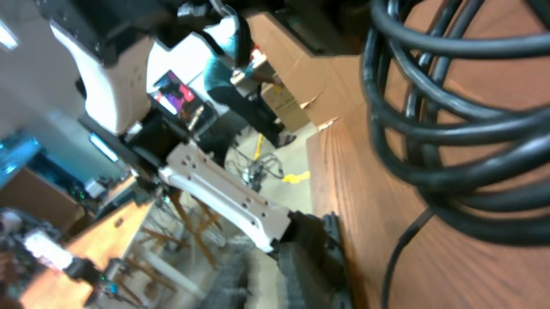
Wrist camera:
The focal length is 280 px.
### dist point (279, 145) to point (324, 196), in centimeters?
240.3 centimeters.

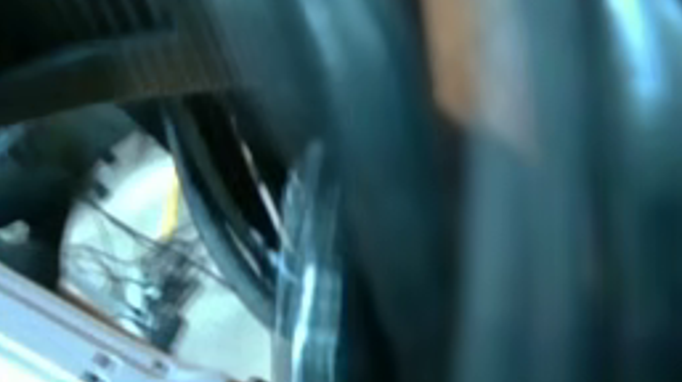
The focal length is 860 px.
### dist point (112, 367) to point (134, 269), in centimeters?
271.5 centimeters.

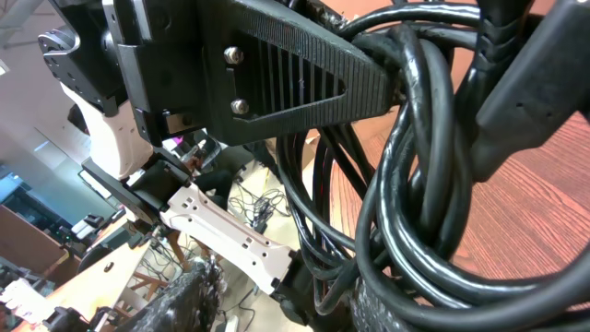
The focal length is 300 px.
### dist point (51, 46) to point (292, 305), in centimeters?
38.4 centimeters.

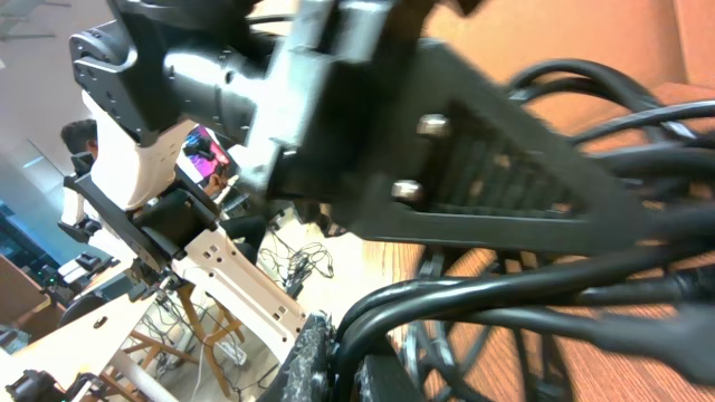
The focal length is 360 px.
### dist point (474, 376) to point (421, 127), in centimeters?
47.6 centimeters.

